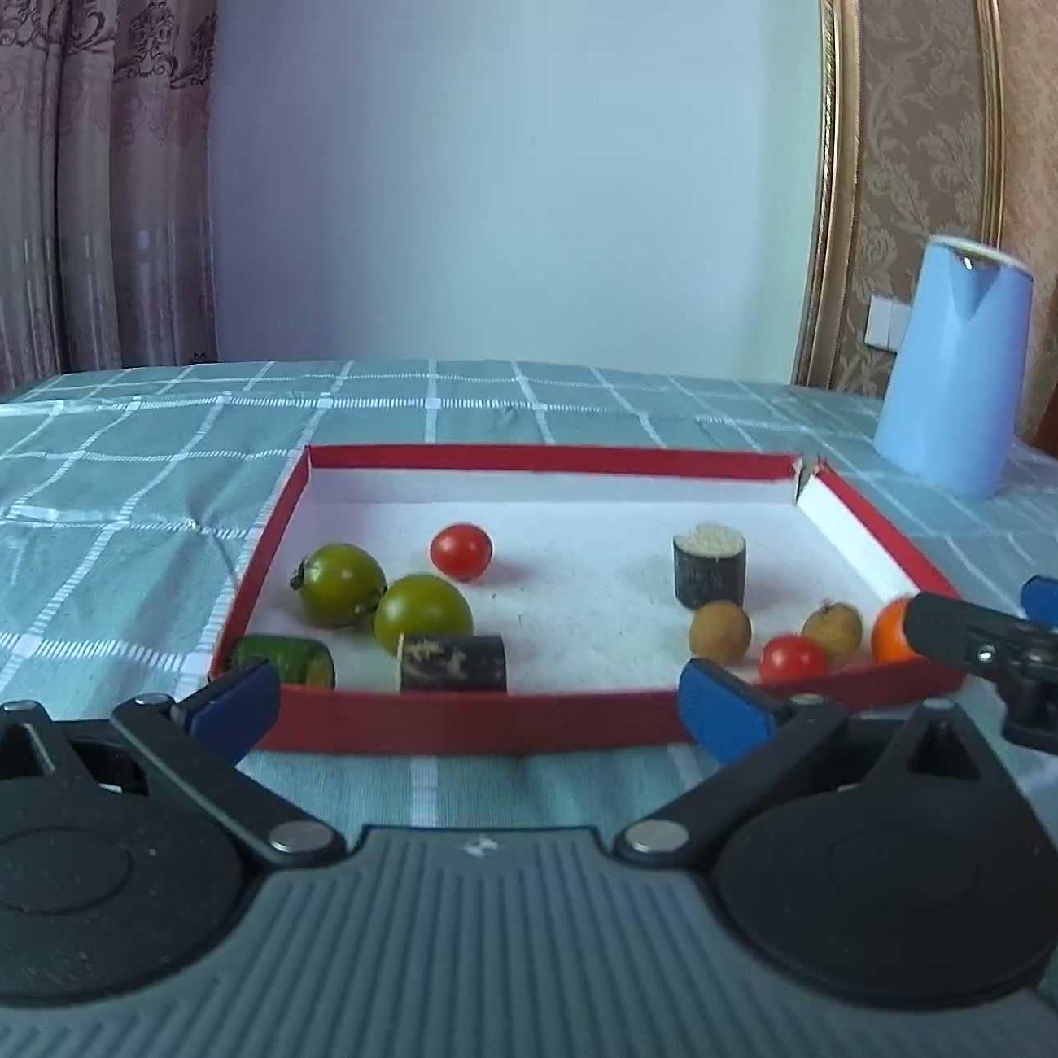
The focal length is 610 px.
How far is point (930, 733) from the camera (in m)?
0.073
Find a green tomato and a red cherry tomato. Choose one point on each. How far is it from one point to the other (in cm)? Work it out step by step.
Green tomato: at (417, 604), depth ≈ 21.2 cm
Red cherry tomato: at (463, 548), depth ≈ 26.6 cm
Gap across the image ≈ 2.2 cm
Depth gap = 26.6 − 21.2 = 5.4 cm
Distance = √(gap across the image² + depth gap²) = √(2.2² + 5.4²) = 5.8 cm
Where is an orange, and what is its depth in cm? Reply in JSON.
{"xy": [888, 630], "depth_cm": 21.8}
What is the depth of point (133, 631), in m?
0.226
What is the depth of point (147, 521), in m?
0.307
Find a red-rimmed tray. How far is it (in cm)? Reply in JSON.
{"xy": [576, 592], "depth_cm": 27.3}
